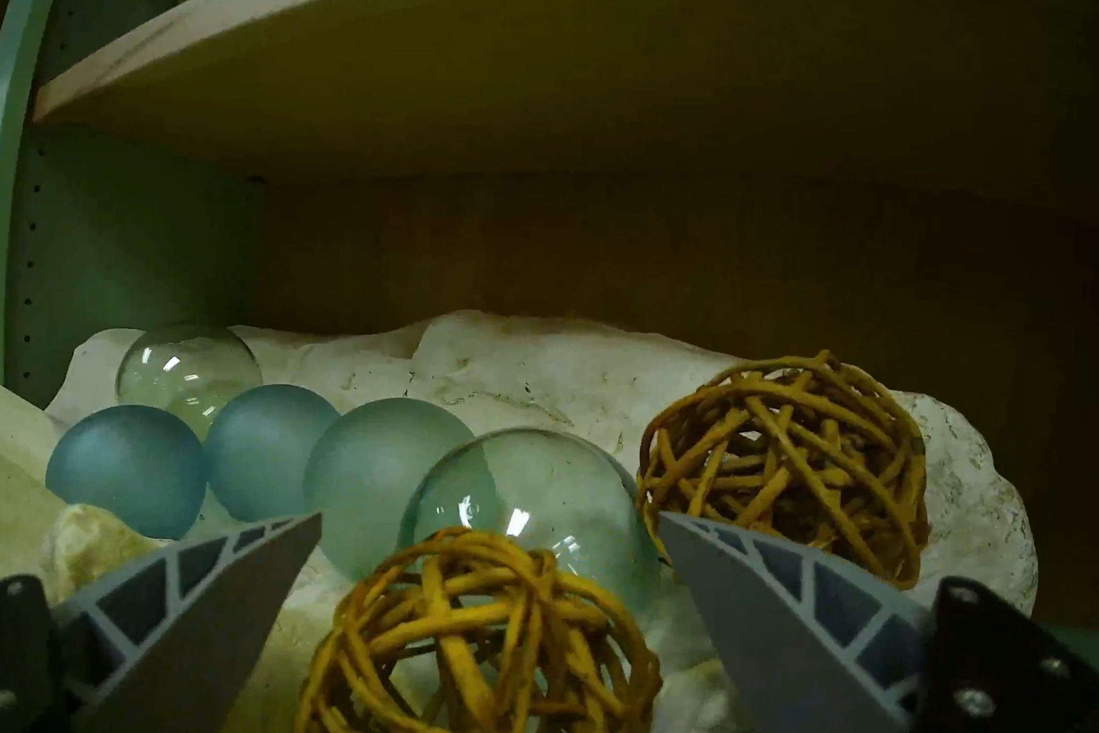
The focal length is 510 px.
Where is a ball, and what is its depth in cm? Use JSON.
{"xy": [133, 462], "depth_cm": 24.5}
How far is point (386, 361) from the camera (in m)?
0.397
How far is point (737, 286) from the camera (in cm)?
36.1
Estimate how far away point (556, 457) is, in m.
0.180
